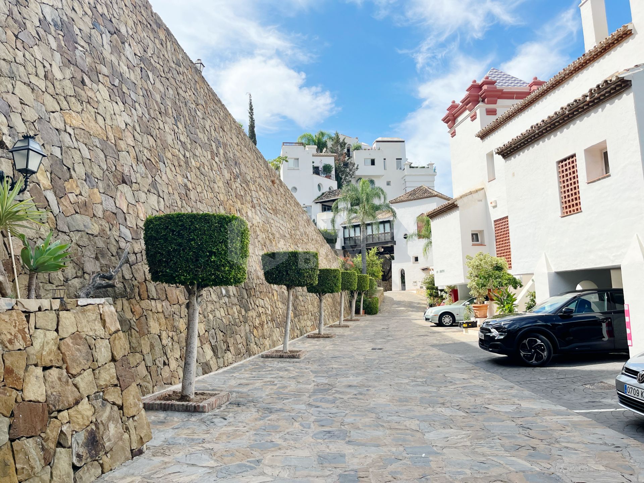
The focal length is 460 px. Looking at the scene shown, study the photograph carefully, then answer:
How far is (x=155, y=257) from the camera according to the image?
676 cm

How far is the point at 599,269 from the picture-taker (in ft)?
45.5

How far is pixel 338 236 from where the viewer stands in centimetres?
5341

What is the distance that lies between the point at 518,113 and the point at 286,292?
13467 millimetres

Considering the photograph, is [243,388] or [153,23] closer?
[243,388]

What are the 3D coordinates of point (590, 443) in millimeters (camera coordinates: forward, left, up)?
(4820, -2844, -2137)

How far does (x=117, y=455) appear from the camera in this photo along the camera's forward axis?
166 inches

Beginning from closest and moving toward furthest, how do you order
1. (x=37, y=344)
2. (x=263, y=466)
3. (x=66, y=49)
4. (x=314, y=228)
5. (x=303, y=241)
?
(x=37, y=344)
(x=263, y=466)
(x=66, y=49)
(x=303, y=241)
(x=314, y=228)

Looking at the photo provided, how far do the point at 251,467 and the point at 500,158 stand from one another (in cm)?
2135

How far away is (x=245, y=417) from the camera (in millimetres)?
6156

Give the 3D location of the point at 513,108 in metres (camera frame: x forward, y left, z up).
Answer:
(21.05, -8.87, 6.14)

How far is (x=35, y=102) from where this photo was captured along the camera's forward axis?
6520 millimetres

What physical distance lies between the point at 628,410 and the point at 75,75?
9896 mm

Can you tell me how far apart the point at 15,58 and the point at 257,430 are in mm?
6001

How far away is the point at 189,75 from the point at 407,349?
10.3m

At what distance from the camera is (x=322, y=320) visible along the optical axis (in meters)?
18.7

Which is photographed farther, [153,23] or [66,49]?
[153,23]

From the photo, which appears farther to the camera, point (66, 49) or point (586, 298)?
point (586, 298)

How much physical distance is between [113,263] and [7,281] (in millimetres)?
2345

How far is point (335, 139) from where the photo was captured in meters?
69.7

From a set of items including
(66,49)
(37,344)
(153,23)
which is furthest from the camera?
(153,23)

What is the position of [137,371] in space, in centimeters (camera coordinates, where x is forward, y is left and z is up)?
(723, 293, -206)

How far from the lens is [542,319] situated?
393 inches
